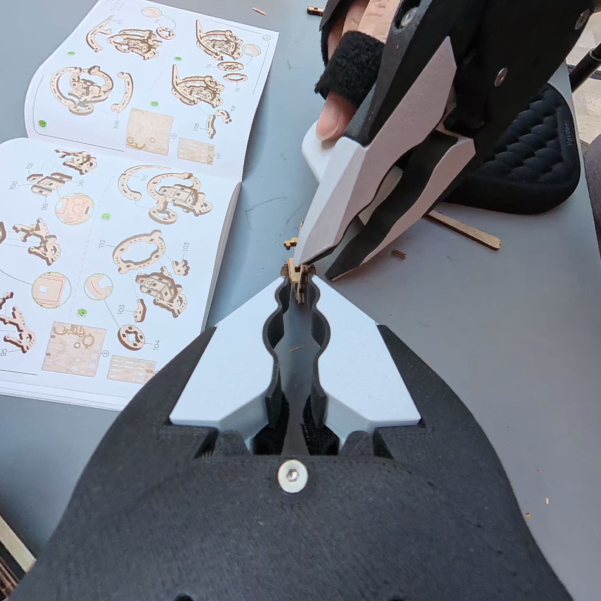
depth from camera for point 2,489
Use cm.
12.3

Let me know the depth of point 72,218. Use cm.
14.3

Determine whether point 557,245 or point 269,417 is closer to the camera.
point 269,417

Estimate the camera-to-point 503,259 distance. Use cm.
18.4

